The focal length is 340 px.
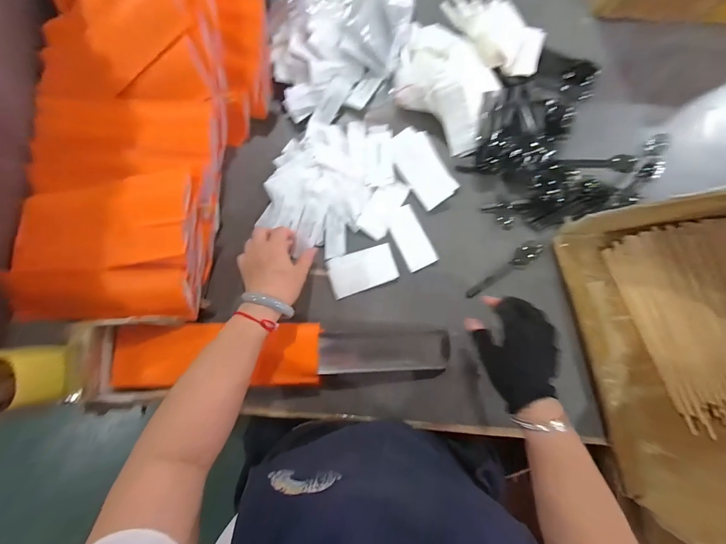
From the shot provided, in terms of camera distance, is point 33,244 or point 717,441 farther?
point 33,244

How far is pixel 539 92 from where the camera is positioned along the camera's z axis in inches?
21.20

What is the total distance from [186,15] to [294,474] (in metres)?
0.55

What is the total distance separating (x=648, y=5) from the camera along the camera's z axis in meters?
0.54

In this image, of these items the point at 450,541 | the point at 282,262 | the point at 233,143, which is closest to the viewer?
the point at 450,541

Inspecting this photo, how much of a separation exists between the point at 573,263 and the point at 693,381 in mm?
217

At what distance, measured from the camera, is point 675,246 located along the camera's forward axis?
1.597 ft

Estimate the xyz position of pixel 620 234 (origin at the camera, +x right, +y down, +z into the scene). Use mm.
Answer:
(368, -54, 485)

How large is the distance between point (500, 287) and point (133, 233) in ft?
1.67

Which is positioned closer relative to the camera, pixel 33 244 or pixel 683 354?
pixel 683 354

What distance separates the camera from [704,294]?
0.47 m

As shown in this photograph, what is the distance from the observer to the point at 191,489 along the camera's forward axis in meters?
0.32

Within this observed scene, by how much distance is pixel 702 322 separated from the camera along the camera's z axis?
0.47 meters

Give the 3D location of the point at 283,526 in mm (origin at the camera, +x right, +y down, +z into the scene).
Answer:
(-57, 183, 245)

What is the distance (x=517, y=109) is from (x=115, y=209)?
0.58 metres

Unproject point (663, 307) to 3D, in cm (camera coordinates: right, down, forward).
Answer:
(41.9, 5.0, 47.3)

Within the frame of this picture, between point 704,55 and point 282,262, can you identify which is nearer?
point 282,262

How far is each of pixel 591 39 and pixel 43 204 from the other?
0.92m

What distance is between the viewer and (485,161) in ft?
1.66

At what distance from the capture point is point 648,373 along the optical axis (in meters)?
0.47

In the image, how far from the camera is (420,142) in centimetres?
52.9

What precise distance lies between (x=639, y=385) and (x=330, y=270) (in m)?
0.46

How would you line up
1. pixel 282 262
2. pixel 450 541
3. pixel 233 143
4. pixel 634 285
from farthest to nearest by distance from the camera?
pixel 233 143, pixel 634 285, pixel 282 262, pixel 450 541
